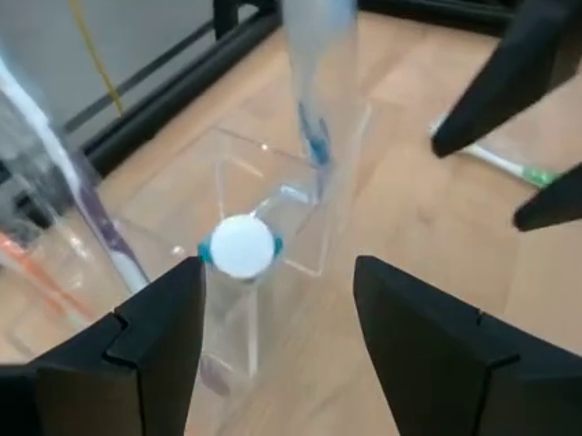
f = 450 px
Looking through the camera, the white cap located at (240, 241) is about 15.6 centimeters away.
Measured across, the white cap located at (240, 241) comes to 2.3 centimeters.
